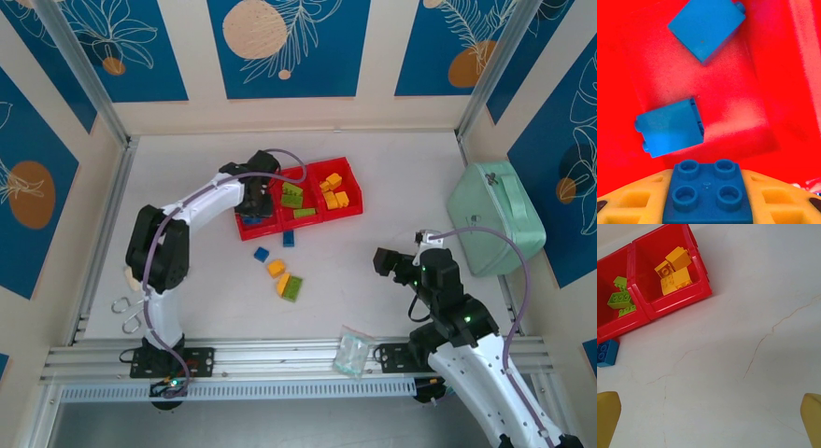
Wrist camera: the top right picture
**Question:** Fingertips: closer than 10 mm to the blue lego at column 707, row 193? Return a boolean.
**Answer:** False

